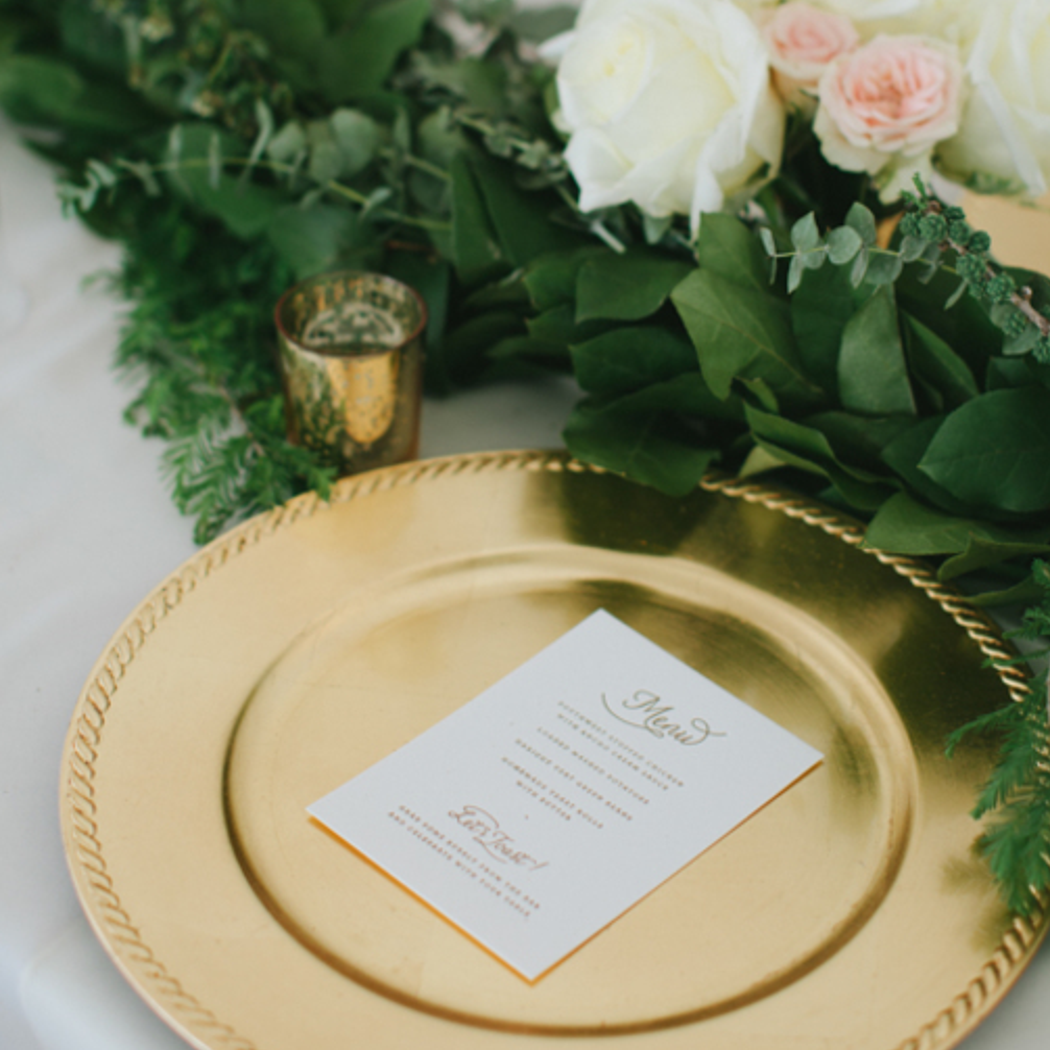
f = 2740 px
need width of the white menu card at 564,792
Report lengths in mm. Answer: 96 millimeters
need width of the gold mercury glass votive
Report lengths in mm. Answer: 56 millimeters
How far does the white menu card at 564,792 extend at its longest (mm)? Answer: 151 millimeters
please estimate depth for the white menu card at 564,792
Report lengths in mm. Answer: 977 millimeters
